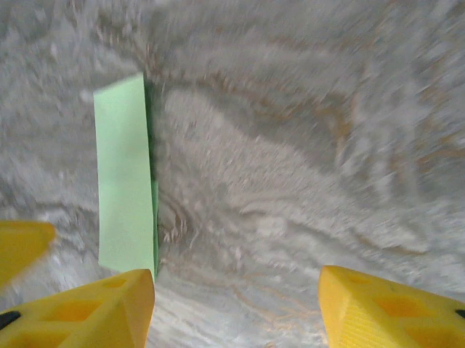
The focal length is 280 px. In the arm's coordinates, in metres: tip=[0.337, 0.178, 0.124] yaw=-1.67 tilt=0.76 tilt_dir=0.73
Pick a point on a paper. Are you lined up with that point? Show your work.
Paper: pixel (126, 206)
Spot straight below the gripper: (331, 233)
Gap right in the image ≈ -0.210 m
Gap up in the image ≈ 0.012 m
Image right, in the arm's axes = (cos(yaw), sin(yaw)) = (cos(-1.67), sin(-1.67)) = (-0.099, -0.995)
Image up, in the arm's axes = (-sin(yaw), cos(yaw)) = (0.995, -0.099)
Move = gap right × image right + gap up × image up = -0.210 × (-0.099, -0.995) + 0.012 × (0.995, -0.099) = (0.033, 0.208) m
New position = tip + move = (0.337, 0.178) + (0.033, 0.208) = (0.370, 0.386) m
Distance to move = √(0.033² + 0.208²) = 0.211 m
Lined up (within 0.02 m)? 0.211 ≥ 0.02, so no
